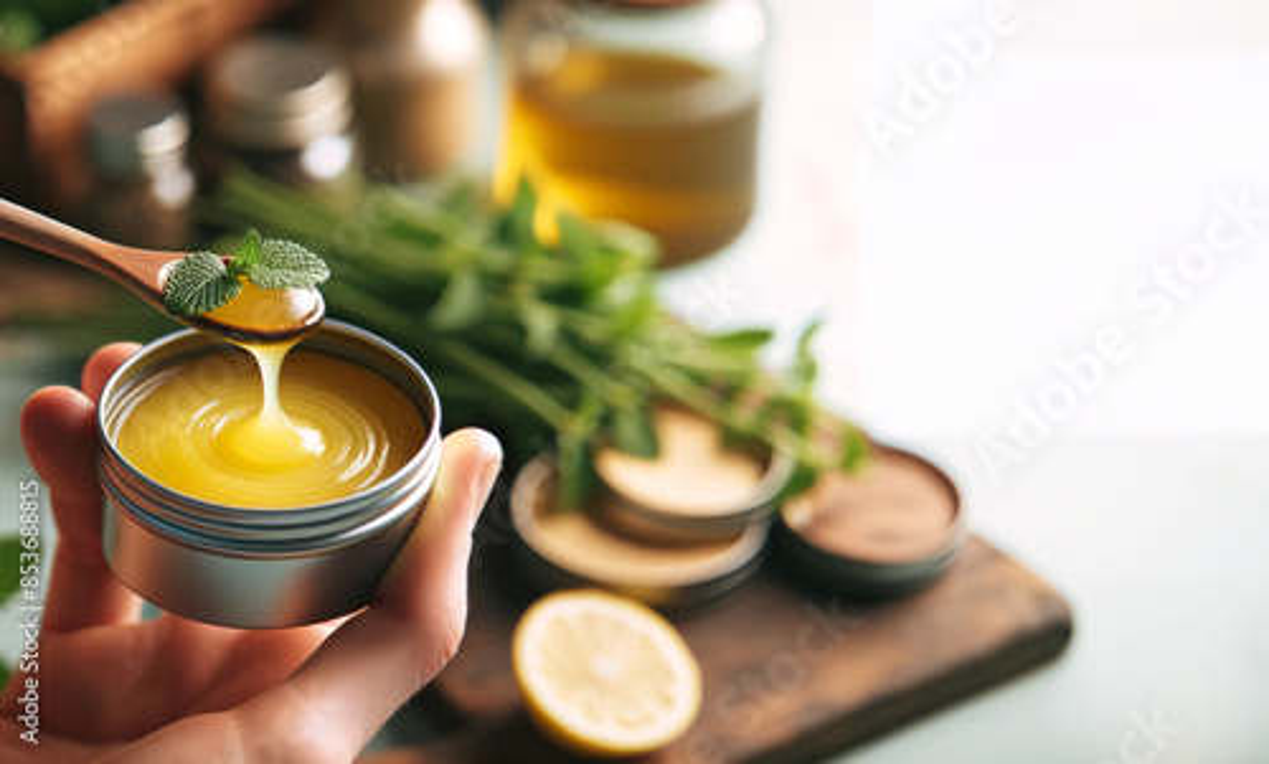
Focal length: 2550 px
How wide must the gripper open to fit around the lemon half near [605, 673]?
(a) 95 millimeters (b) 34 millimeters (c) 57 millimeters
(c)
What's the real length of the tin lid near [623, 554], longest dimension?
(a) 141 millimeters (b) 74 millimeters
(b)
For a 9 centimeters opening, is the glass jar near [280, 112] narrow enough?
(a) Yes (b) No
(a)
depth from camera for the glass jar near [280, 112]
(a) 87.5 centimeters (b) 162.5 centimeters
(a)
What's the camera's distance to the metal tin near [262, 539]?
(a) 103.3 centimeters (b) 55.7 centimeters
(b)
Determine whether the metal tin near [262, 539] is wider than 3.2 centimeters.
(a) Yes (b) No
(a)
